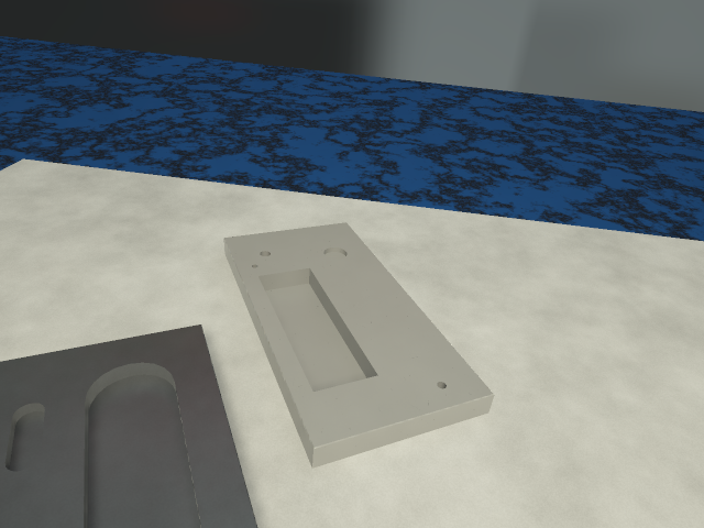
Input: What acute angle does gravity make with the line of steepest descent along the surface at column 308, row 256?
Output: 90 degrees.
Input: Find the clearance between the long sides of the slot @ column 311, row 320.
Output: 38 millimetres.
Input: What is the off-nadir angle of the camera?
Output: 58 degrees.
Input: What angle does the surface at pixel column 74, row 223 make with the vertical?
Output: 90 degrees.
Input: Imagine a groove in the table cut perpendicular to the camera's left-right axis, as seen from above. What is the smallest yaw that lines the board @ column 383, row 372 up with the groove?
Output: 26 degrees.
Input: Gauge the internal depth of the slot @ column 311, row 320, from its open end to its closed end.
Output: 14 millimetres.
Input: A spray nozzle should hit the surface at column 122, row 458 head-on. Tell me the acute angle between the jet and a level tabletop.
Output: 90 degrees.
